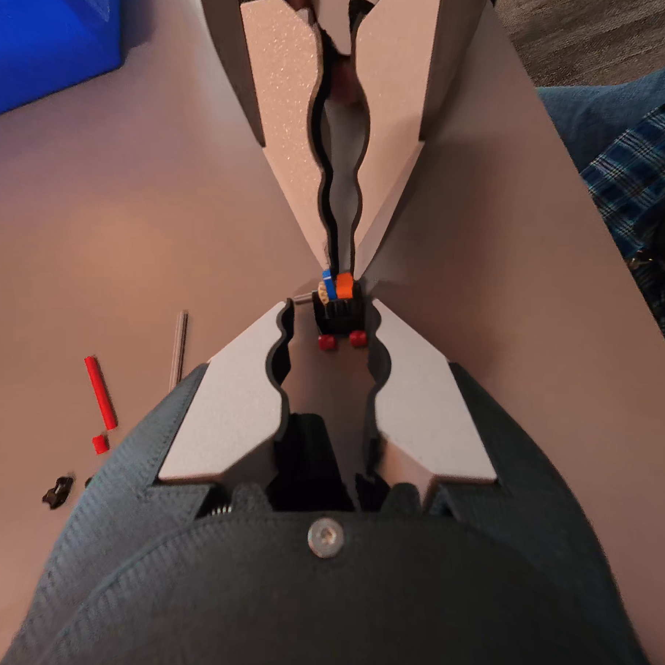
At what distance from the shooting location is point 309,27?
97mm

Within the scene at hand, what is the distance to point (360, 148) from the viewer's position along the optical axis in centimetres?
17.2

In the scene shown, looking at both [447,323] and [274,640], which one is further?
[447,323]

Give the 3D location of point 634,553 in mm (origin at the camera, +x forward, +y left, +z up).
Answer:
(117, -118, -87)

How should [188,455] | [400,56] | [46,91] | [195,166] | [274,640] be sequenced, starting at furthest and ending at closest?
[46,91] > [195,166] > [400,56] > [188,455] > [274,640]

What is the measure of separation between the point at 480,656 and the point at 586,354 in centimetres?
13.6

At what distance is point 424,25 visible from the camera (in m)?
0.093

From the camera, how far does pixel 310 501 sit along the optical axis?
14.2cm

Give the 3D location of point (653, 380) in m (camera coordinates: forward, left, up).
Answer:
(0.126, -0.135, -0.020)

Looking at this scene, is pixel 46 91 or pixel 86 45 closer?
pixel 86 45

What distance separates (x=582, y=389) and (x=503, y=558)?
117 millimetres

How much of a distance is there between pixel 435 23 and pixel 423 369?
4.23 inches

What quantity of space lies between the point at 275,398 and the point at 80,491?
0.171m

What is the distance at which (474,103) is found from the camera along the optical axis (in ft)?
0.536

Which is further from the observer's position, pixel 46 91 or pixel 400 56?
pixel 46 91

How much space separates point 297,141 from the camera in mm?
115

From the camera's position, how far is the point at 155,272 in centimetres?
18.4

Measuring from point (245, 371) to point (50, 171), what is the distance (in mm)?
261

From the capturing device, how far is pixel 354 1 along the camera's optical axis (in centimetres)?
9.6

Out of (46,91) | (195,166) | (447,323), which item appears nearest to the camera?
(447,323)

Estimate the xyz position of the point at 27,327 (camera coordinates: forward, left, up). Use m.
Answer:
(0.195, 0.205, 0.003)

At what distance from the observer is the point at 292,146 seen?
116mm

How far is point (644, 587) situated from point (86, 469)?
0.877ft
